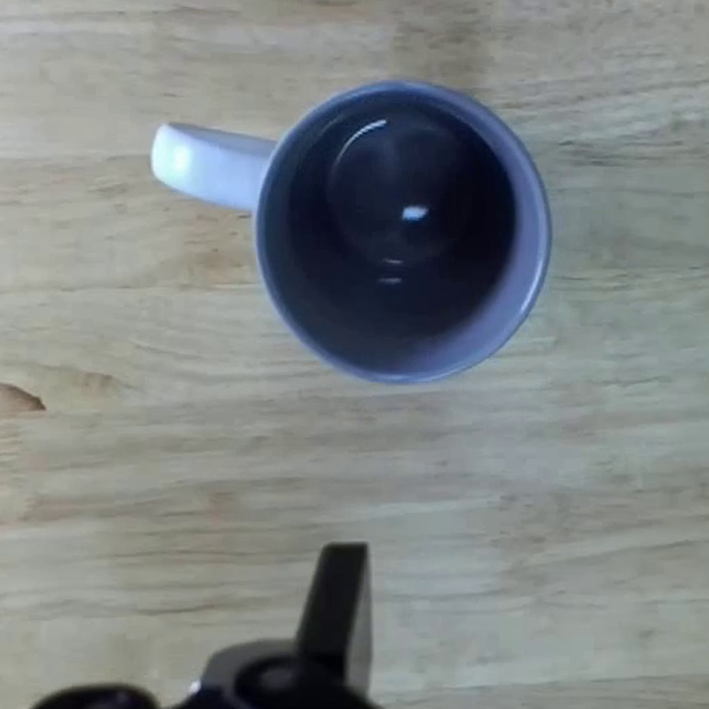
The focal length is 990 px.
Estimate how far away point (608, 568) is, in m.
0.471
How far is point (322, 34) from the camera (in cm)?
37.8
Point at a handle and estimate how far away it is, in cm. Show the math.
Location: (207, 163)
Edge pixels: (202, 199), (217, 130)
Size in pixels = √((217 − 202)² + (199 − 130)²) = 71 px
True size ≈ 2.2 cm
Distance = focal length × true size ÷ size in pixels = 990 × 2.2 ÷ 71 = 30.7 cm
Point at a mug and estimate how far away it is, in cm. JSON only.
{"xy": [393, 196], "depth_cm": 39.6}
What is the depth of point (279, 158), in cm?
27.2
